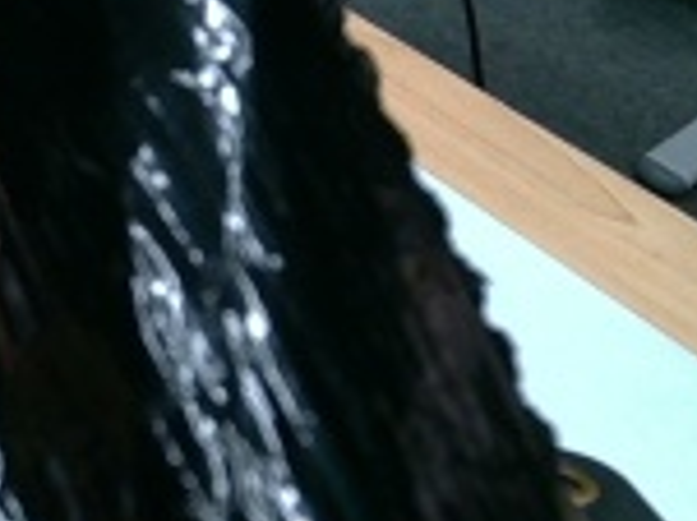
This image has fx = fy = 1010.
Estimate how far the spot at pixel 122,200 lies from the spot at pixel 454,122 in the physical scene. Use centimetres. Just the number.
34.7
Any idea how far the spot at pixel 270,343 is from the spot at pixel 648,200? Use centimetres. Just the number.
35.4
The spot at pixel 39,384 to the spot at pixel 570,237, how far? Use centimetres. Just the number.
31.8
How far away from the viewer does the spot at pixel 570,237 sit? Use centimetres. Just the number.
36.5
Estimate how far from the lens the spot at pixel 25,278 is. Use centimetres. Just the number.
6.2
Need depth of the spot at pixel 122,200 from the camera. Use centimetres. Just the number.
5.9
